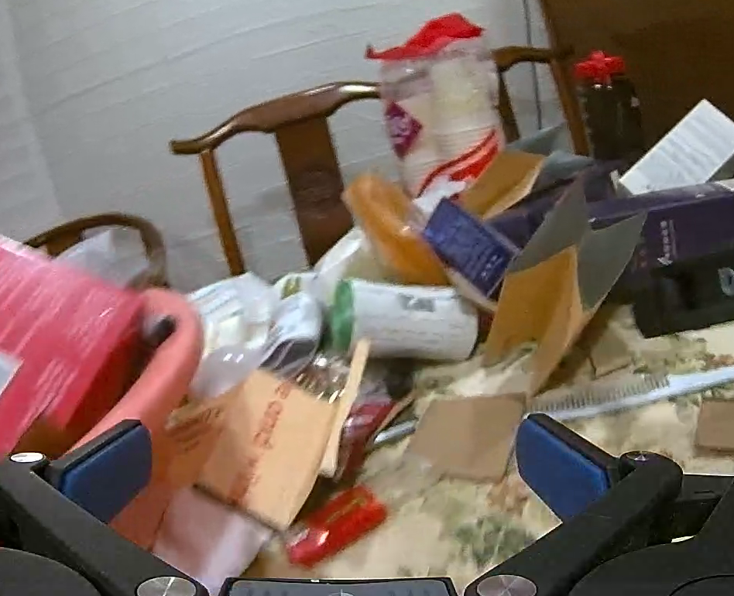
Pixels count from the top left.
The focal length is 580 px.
farther item, the spot at pixel (608, 232) vs the spot at pixel (293, 245):
The spot at pixel (293, 245)
the spot at pixel (566, 90) depth from viewpoint:
131.1 centimetres
depth of the spot at pixel (665, 83):
107.2 centimetres
distance camera to the spot at pixel (146, 214):
141.5 centimetres
the spot at pixel (439, 234) distance from the spot at pixel (351, 237):
6.6 centimetres
depth to the spot at pixel (439, 234):
42.9 centimetres
